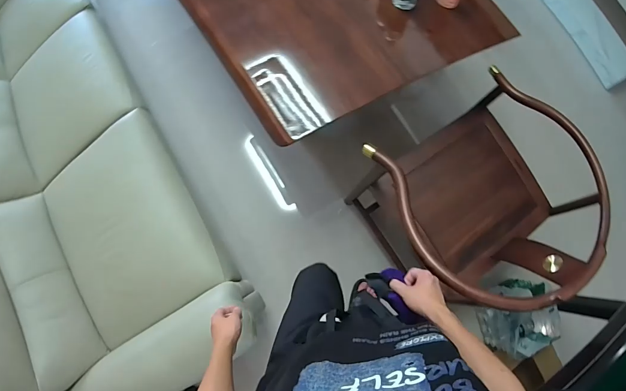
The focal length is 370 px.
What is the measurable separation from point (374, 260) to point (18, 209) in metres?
1.496

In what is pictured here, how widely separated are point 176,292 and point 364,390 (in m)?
0.948

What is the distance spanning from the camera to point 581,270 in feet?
2.503

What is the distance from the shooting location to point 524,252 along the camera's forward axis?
108.1 cm

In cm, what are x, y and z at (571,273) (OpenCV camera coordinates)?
(68.7, 16.4, 78.2)

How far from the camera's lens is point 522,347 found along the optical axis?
1.208m

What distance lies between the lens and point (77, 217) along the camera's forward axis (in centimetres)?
118.8

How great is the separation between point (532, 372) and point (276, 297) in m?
1.146

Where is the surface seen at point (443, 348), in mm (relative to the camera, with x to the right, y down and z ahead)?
(162, 176, 399)

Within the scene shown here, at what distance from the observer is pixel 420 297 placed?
0.644 metres

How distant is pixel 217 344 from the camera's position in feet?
2.081

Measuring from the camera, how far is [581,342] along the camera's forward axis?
4.635ft

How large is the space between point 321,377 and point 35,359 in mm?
1042

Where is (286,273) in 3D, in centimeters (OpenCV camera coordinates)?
(-11.4, 33.3, 155.1)

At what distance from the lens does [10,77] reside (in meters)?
1.383

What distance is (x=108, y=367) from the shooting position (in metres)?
0.990
